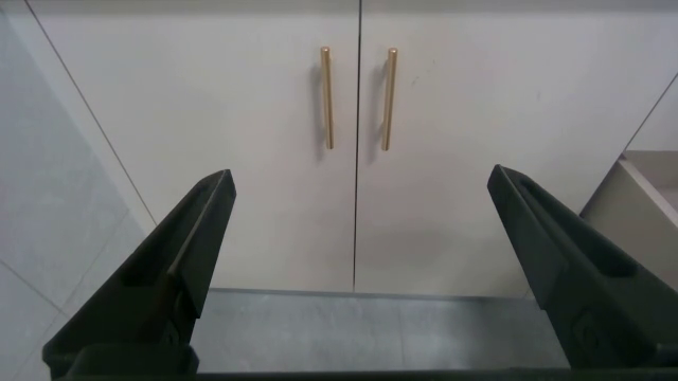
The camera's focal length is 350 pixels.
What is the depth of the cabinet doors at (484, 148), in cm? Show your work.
True size ≈ 37.4 cm
Opposite edges: (360, 148), (623, 148)
Size in pixels = 623 - 360 = 263 px
Distance from the camera = focal length · true size / size in pixels = 350 · 37.4 / 263 = 49.8 cm
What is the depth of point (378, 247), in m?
0.672
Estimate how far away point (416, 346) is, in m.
0.824
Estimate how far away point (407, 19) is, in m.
0.372
